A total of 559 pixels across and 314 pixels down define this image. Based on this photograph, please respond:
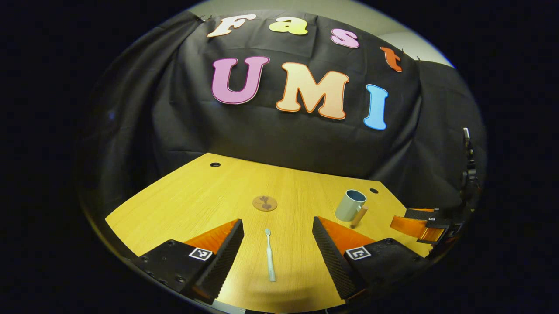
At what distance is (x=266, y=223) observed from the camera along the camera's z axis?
1.163 feet

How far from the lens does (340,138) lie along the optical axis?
25.61 inches

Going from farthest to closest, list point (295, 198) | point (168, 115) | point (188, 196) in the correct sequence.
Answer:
point (168, 115) > point (295, 198) > point (188, 196)

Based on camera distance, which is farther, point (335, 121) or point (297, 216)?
point (335, 121)

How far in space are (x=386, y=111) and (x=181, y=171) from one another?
3.589 ft

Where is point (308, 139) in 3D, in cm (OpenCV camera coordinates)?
(14.4, -12.5, 66.9)

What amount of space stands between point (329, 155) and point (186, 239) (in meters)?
0.710

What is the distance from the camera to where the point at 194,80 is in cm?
55.5

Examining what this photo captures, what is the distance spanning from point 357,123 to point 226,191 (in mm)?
698

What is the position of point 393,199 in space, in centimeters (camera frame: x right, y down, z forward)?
(58.3, 21.7, 51.7)

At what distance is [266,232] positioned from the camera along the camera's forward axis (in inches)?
12.53

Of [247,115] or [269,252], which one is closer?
[269,252]

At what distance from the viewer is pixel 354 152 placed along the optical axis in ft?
2.197

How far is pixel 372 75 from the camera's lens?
0.503m

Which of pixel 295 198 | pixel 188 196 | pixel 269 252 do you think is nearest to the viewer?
pixel 269 252

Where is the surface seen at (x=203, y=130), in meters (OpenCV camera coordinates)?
(-0.422, -0.198, 0.686)

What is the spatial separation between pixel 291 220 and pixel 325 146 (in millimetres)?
456

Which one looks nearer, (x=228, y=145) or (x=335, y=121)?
(x=335, y=121)

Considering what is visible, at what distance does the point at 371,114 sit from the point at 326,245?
0.752 metres

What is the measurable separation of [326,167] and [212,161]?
60.4 cm

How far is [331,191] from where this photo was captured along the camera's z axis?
560 mm

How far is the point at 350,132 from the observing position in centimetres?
63.4

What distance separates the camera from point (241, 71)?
547 mm
